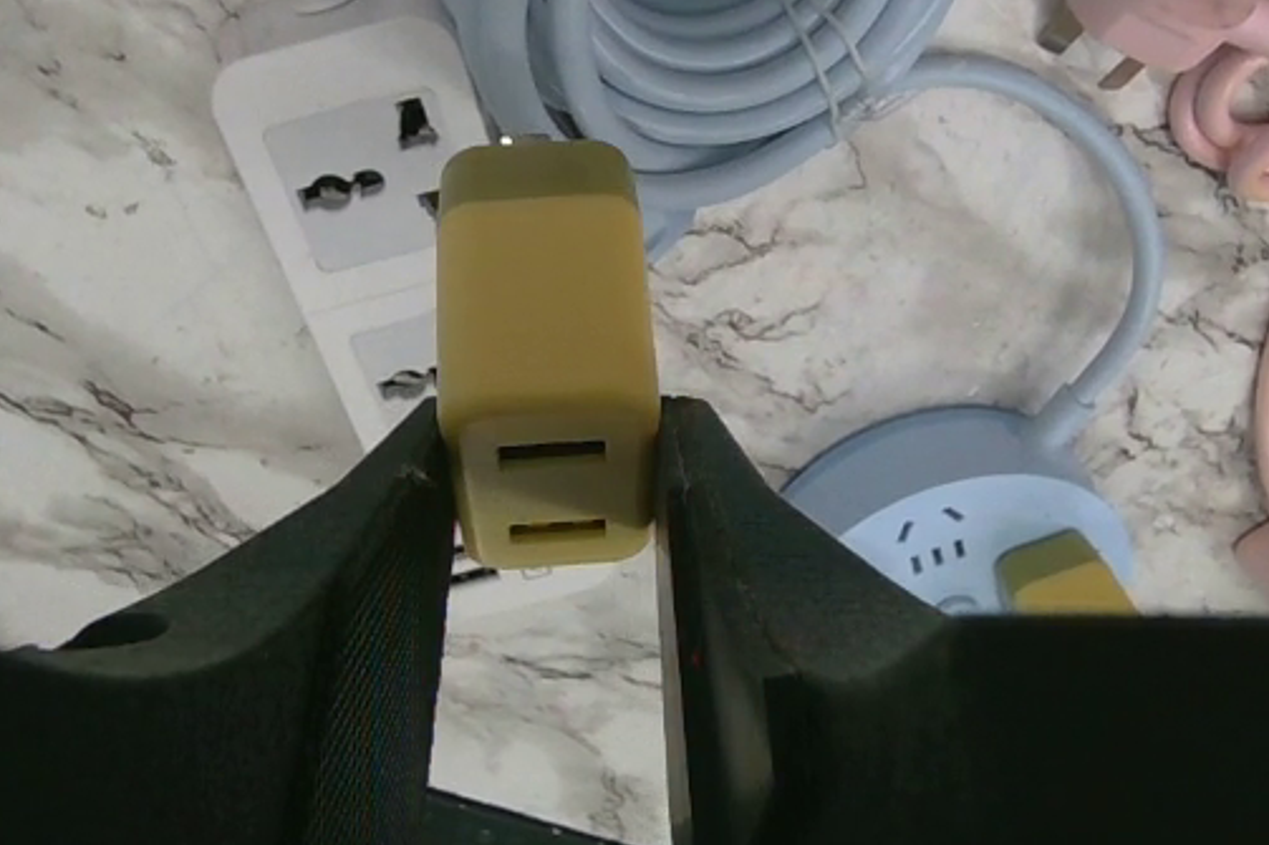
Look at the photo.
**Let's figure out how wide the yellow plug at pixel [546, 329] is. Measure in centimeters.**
Approx. 2.5 centimeters.

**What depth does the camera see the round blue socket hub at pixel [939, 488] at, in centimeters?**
Approx. 28.6 centimeters.

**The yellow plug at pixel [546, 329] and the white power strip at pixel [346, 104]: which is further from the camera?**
The white power strip.

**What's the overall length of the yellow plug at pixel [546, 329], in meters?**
Approx. 0.055 meters.

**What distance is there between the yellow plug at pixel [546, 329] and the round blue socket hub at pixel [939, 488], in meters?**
Approx. 0.190 meters.

